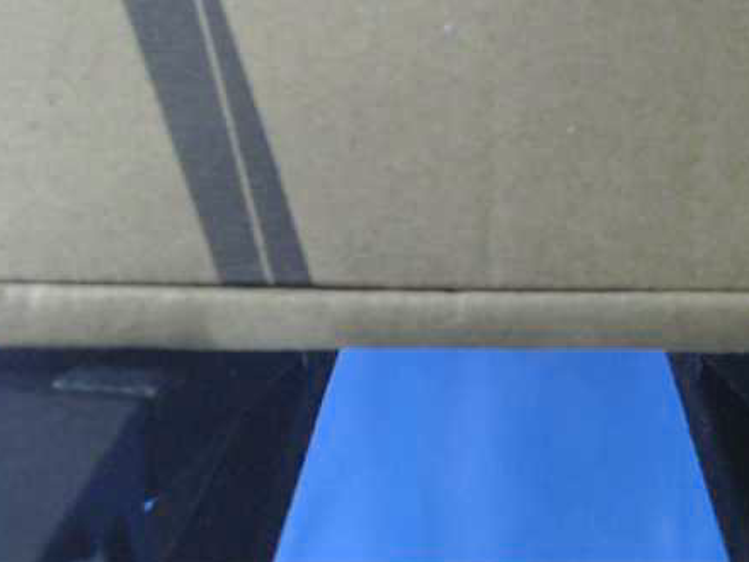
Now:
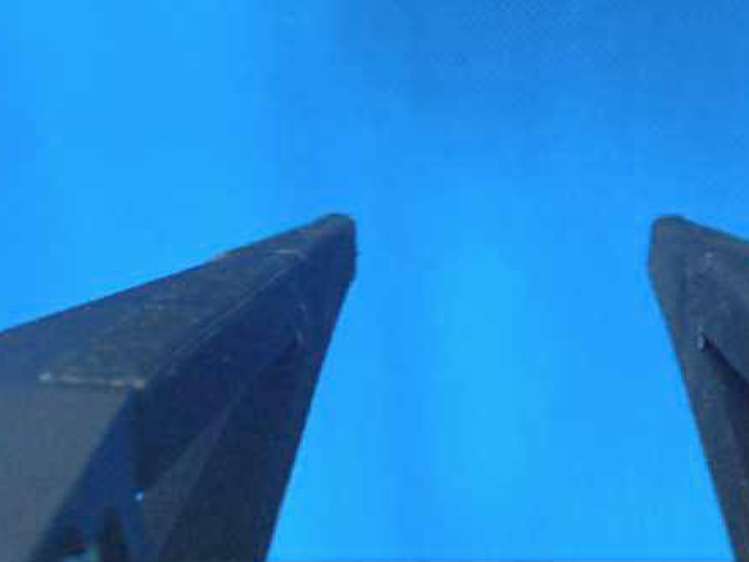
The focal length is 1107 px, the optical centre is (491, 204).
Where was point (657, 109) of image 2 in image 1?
[578, 425]
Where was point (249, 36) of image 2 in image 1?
[351, 372]
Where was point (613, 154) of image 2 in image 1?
[552, 448]
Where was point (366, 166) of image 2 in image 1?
[412, 447]
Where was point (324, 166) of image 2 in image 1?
[387, 445]
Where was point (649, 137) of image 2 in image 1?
[573, 439]
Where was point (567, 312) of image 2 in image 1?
[521, 535]
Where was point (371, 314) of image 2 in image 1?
[408, 531]
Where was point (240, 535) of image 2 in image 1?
on the gripper
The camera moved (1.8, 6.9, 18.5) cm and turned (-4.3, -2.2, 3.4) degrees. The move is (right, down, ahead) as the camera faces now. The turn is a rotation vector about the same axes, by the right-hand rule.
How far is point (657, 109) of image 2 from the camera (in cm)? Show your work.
Match in image 1: (578, 425)
Lens distortion: small
Corrected for the turn = (578, 425) rotated by (4.3, 2.2, -3.4) degrees = (630, 334)
Parallax in y = 334 − 109 = 225 px
Pixels from centre = 334 − 204 = 130 px
Depth = (focal length × move down − pixels from centre × move ahead) ÷ parallax = (1107 × 6.9 − 130 × 18.5) ÷ 225 = (7638.3 − 2405) ÷ 225 = 5233.3 ÷ 225 = 23.3 cm
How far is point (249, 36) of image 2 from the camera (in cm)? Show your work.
Match in image 1: (351, 372)
Lens distortion: small
Corrected for the turn = (351, 372) rotated by (4.3, 2.2, -3.4) degrees = (403, 294)
Parallax in y = 294 − 36 = 258 px
Pixels from centre = 294 − 204 = 90 px
Depth = (focal length × move down − pixels from centre × move ahead) ÷ parallax = (1107 × 6.9 − 90 × 18.5) ÷ 258 = (7638.3 − 1665) ÷ 258 = 5973.3 ÷ 258 = 23.2 cm
